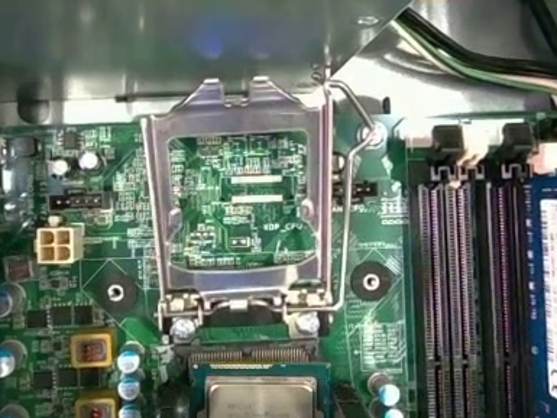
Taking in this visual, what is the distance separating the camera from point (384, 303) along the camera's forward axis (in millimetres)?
175

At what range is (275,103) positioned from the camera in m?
0.14

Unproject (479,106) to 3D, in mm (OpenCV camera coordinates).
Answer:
(63, -33, 184)

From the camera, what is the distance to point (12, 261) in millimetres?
156

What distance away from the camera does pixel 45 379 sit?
162 mm

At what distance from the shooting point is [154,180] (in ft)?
0.48

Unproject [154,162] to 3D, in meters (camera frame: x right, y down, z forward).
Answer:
(-0.032, -0.012, 0.144)

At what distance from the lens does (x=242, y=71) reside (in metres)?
0.14

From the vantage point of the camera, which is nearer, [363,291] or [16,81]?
[16,81]

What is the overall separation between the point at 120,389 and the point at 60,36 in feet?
0.33

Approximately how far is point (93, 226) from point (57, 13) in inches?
3.35

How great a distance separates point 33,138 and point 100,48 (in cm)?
6.0

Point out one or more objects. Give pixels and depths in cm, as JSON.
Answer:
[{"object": "socket", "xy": [259, 362], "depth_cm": 15.5}]

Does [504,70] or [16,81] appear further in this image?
[504,70]

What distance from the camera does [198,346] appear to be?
0.17m

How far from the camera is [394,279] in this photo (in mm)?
176

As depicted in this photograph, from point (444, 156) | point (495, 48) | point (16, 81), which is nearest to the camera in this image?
point (16, 81)

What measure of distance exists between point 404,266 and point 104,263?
8.9 centimetres
